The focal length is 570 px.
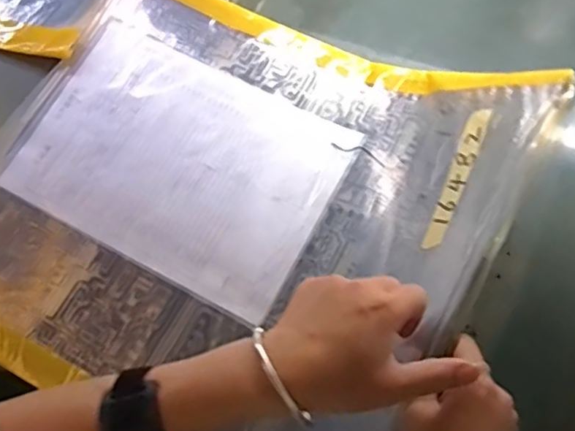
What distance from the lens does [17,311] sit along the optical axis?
0.52 m

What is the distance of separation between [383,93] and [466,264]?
22.0cm

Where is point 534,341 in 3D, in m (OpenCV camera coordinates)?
(0.222, 0.114, 0.507)

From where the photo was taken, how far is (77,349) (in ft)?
1.66

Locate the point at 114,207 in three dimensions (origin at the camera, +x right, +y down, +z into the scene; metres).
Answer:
(-0.168, -0.007, 0.557)

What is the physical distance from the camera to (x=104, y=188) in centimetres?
56.4

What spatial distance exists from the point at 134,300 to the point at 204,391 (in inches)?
7.92

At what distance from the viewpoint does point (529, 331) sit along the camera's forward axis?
51.2 cm

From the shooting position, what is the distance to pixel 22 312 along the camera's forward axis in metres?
0.52

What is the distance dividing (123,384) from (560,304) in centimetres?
38.5

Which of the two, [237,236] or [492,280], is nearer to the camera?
[492,280]

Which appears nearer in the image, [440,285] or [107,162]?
[440,285]

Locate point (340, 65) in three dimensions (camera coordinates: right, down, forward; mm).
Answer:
(54, -153, 593)

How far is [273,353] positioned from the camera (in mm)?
353

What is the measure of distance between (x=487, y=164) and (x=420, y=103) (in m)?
0.12

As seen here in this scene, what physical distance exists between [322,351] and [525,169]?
205 millimetres

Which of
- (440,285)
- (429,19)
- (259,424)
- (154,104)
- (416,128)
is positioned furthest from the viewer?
(429,19)

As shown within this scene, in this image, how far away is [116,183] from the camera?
567 millimetres

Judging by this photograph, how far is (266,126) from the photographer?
57.9cm

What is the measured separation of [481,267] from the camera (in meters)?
0.41

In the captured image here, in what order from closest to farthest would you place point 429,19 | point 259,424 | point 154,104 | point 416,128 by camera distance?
point 259,424
point 416,128
point 154,104
point 429,19

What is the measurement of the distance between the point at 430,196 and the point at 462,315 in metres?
0.12

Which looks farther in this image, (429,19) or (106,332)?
(429,19)
